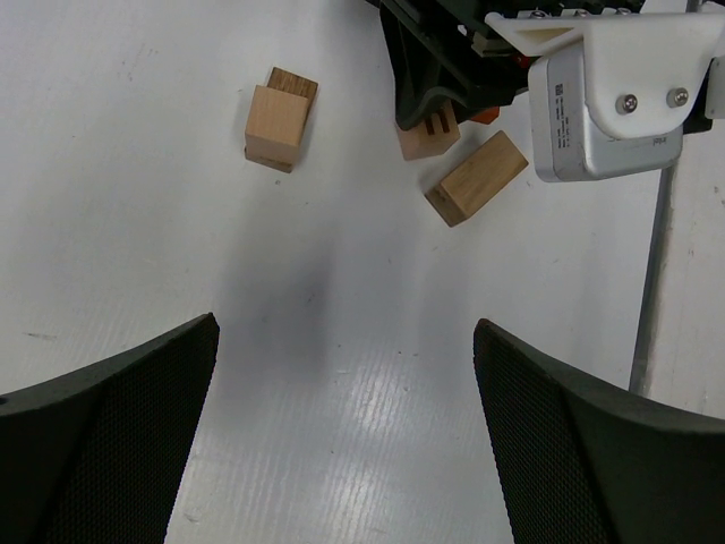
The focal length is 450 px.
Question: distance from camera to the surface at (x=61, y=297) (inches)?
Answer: 9.8in

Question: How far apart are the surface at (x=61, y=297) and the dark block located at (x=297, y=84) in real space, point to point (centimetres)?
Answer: 18.8cm

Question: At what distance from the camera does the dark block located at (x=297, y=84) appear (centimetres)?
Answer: 27.8cm

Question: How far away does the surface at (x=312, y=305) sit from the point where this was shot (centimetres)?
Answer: 27.8cm

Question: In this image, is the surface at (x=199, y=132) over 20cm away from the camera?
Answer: yes

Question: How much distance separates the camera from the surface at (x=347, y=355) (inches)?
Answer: 11.0in

